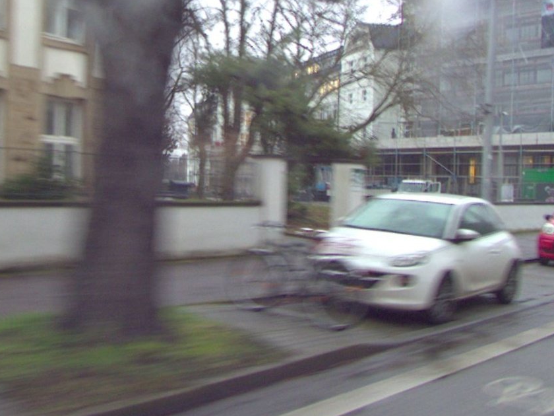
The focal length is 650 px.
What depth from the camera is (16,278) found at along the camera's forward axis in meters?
8.30

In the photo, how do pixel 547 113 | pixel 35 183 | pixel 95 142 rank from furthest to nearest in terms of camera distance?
pixel 547 113
pixel 35 183
pixel 95 142

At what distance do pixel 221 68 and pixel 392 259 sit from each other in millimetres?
14982

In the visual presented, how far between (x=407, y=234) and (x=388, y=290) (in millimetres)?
841

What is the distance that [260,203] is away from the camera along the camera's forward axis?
13.1m

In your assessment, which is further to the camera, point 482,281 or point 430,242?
point 482,281

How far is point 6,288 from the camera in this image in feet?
24.8

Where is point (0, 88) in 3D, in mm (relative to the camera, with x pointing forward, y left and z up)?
(15013, 6713, 2812)

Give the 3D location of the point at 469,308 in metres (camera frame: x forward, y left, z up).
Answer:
(9.28, -2.38, -1.24)

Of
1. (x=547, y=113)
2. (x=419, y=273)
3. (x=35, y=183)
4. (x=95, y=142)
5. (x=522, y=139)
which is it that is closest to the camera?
(x=95, y=142)

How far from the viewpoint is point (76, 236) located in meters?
5.29

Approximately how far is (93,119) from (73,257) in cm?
112

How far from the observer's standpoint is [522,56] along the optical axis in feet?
206

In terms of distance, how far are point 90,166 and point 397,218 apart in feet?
20.1

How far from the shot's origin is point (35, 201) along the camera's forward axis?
29.4 ft

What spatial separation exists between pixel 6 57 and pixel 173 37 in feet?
37.1

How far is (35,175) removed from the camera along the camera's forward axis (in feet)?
29.9

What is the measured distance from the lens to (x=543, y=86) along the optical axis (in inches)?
2403

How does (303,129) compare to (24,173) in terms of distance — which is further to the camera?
(303,129)

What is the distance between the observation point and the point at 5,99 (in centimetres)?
1494

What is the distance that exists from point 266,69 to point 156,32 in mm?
17150

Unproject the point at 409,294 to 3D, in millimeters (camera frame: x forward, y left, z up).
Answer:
(7987, -1440, -933)

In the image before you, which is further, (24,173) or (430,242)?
(24,173)
